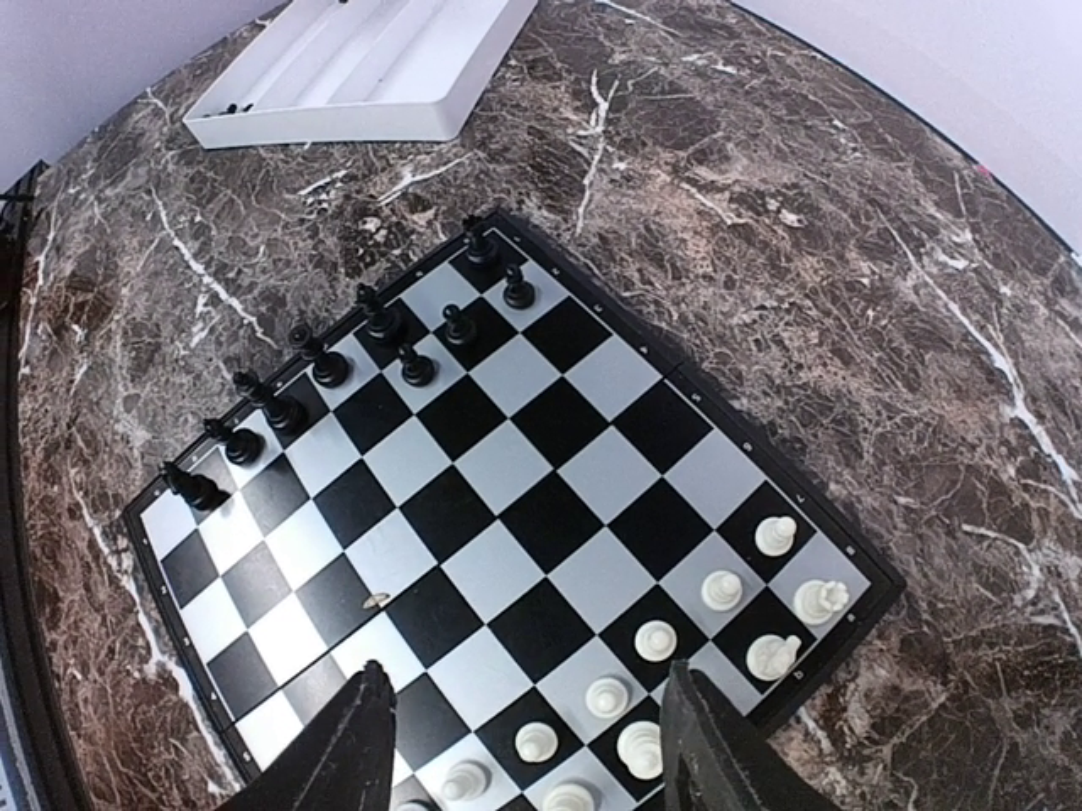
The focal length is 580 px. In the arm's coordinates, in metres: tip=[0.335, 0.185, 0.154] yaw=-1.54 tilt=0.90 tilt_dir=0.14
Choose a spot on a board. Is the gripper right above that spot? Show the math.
Board: at (479, 531)
Spot straight below the gripper: (570, 681)
Gap right in the image ≈ -0.037 m
Gap up in the image ≈ 0.062 m
Image right, in the arm's axes = (cos(yaw), sin(yaw)) = (cos(-1.54), sin(-1.54)) = (0.031, -1.000)
Image up, in the arm's axes = (-sin(yaw), cos(yaw)) = (1.000, 0.031)
Move = gap right * image right + gap up * image up = -0.037 * (0.031, -1.000) + 0.062 * (1.000, 0.031) = (0.061, 0.039) m
Target = tip + move = (0.335, 0.185) + (0.061, 0.039) = (0.396, 0.224) m
Length of the move = sqrt(0.061^2 + 0.039^2) = 0.072 m
Lined up (within 0.02 m)? 0.072 >= 0.02, so no
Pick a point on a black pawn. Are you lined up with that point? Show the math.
Black pawn: at (242, 443)
Spot straight below the gripper: (570, 681)
Gap right in the image ≈ -0.159 m
Gap up in the image ≈ 0.104 m
Image right, in the arm's axes = (cos(yaw), sin(yaw)) = (cos(-1.54), sin(-1.54)) = (0.031, -1.000)
Image up, in the arm's axes = (-sin(yaw), cos(yaw)) = (1.000, 0.031)
Move = gap right * image right + gap up * image up = -0.159 * (0.031, -1.000) + 0.104 * (1.000, 0.031) = (0.099, 0.162) m
Target = tip + move = (0.335, 0.185) + (0.099, 0.162) = (0.434, 0.347) m
Length of the move = sqrt(0.099^2 + 0.162^2) = 0.190 m
Lined up (within 0.02 m)? 0.190 >= 0.02, so no
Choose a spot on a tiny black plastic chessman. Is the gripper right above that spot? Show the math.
Tiny black plastic chessman: at (193, 489)
Spot straight below the gripper: (570, 681)
Gap right in the image ≈ -0.184 m
Gap up in the image ≈ 0.080 m
Image right, in the arm's axes = (cos(yaw), sin(yaw)) = (cos(-1.54), sin(-1.54)) = (0.031, -1.000)
Image up, in the arm's axes = (-sin(yaw), cos(yaw)) = (1.000, 0.031)
Move = gap right * image right + gap up * image up = -0.184 * (0.031, -1.000) + 0.080 * (1.000, 0.031) = (0.074, 0.186) m
Target = tip + move = (0.335, 0.185) + (0.074, 0.186) = (0.409, 0.371) m
Length of the move = sqrt(0.074^2 + 0.186^2) = 0.200 m
Lined up (within 0.02 m)? 0.200 >= 0.02, so no
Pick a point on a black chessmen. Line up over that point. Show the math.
Black chessmen: at (328, 364)
Spot straight below the gripper: (570, 681)
Gap right in the image ≈ -0.115 m
Gap up in the image ≈ 0.145 m
Image right, in the arm's axes = (cos(yaw), sin(yaw)) = (cos(-1.54), sin(-1.54)) = (0.031, -1.000)
Image up, in the arm's axes = (-sin(yaw), cos(yaw)) = (1.000, 0.031)
Move = gap right * image right + gap up * image up = -0.115 * (0.031, -1.000) + 0.145 * (1.000, 0.031) = (0.141, 0.119) m
Target = tip + move = (0.335, 0.185) + (0.141, 0.119) = (0.476, 0.304) m
Length of the move = sqrt(0.141^2 + 0.119^2) = 0.185 m
Lined up before moving (within 0.02 m)? 0.185 >= 0.02, so no
